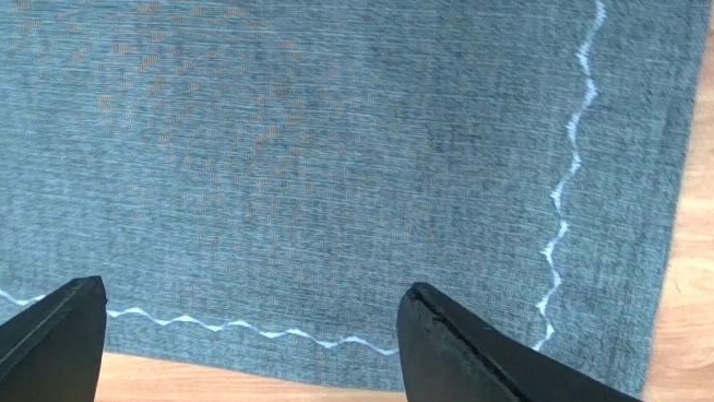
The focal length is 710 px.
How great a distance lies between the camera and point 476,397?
98mm

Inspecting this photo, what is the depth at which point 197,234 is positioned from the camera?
0.882 ft

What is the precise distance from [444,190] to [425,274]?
32mm

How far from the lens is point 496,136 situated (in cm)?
23.9

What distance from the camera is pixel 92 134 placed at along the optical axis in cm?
26.4

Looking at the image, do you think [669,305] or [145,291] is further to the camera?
[145,291]

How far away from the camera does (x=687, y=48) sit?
221 mm

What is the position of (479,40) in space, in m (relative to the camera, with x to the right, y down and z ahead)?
(0.037, -0.050, 0.230)

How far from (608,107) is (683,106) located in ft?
0.067

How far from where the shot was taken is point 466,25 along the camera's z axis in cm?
23.0

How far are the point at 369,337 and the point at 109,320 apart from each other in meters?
0.112

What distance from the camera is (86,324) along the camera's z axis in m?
0.131

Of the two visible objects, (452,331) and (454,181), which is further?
(454,181)

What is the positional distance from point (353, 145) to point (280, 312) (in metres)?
0.073

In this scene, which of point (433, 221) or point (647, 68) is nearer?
point (647, 68)

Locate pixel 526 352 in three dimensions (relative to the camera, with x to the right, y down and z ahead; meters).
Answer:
(0.024, 0.022, 0.106)

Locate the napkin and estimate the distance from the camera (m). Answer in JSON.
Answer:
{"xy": [134, 69], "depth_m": 0.253}

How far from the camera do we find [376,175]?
249mm
